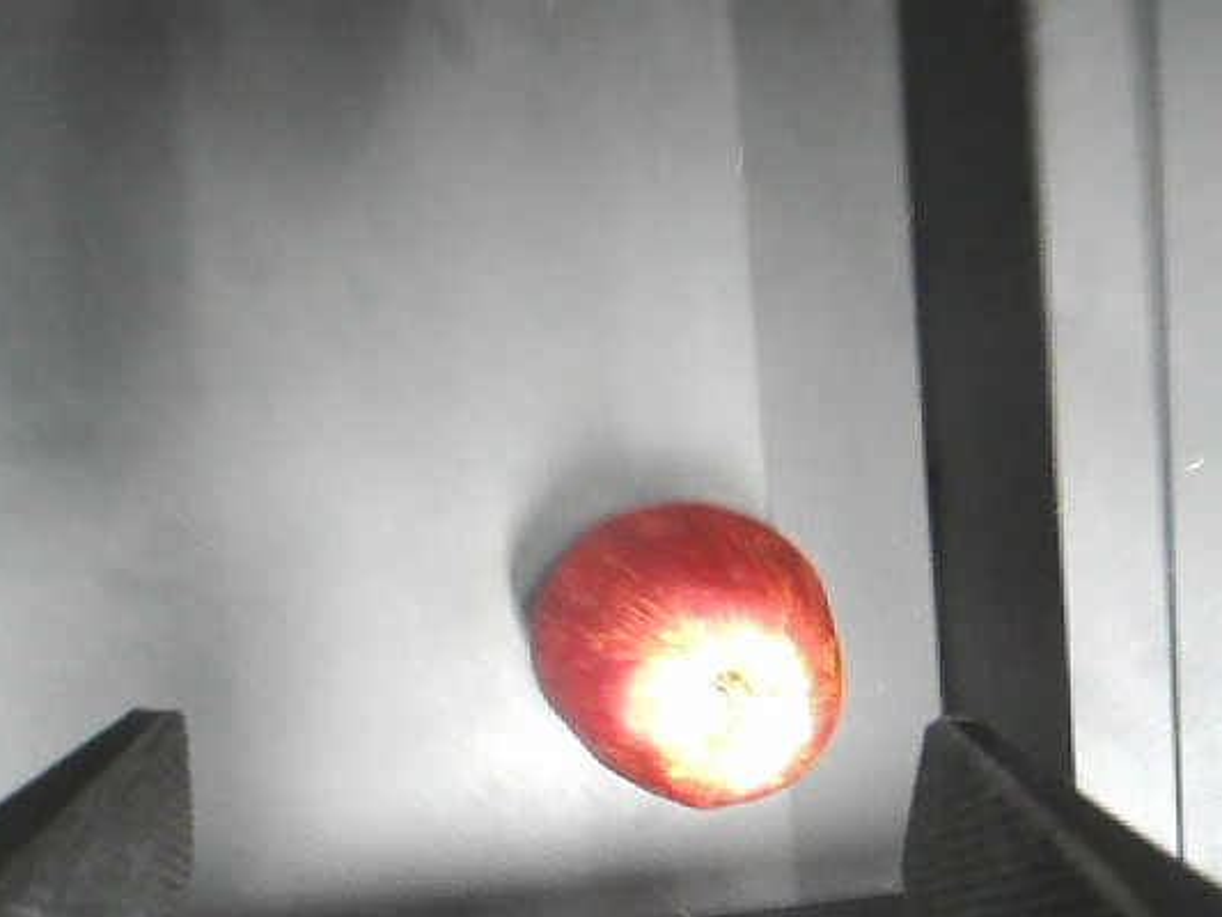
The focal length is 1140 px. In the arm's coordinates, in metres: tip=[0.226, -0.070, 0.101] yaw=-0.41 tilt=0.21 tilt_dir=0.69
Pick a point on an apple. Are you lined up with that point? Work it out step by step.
Apple: at (686, 654)
Where the gripper would land: (489, 493)
Gap right in the picture ≈ 0.038 m
Gap up in the picture ≈ -0.020 m
Picture right, in the arm's axes = (cos(yaw), sin(yaw)) = (cos(-0.41), sin(-0.41)) = (0.917, -0.399)
Picture up, in the arm's axes = (-sin(yaw), cos(yaw)) = (0.399, 0.917)
Move = gap right × picture right + gap up × picture up = 0.038 × (0.917, -0.399) + (-0.020) × (0.399, 0.917) = (0.027, -0.034) m
Target = tip + move = (0.226, -0.070) + (0.027, -0.034) = (0.253, -0.104) m
Length of the move = √(0.027² + (-0.034)²) = 0.043 m
Lined up (within 0.02 m)? 0.043 ≥ 0.02, so no
